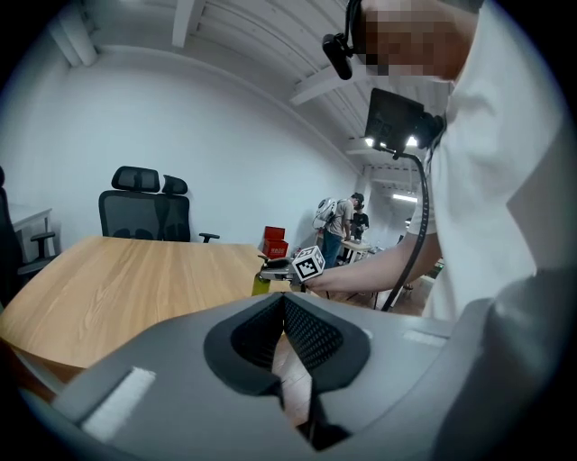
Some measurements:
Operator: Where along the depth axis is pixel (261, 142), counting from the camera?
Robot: About 142.9 cm.
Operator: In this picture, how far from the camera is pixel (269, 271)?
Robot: About 41.4 cm from the camera.
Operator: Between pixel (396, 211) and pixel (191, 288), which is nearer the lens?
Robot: Pixel (191, 288) is closer to the camera.
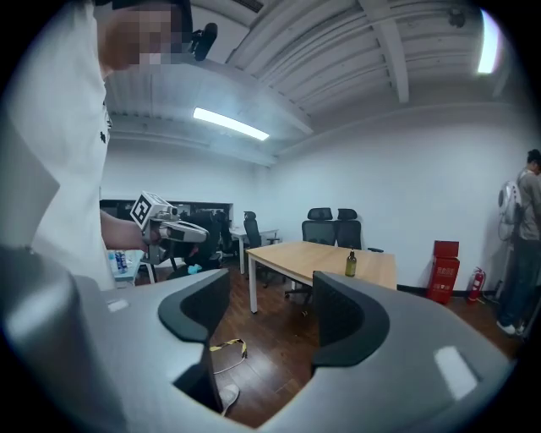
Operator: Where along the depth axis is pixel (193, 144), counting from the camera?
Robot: About 199.3 cm.
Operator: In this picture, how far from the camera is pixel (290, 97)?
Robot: About 149.2 cm from the camera.
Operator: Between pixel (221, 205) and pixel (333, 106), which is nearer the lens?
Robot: Pixel (333, 106) is closer to the camera.
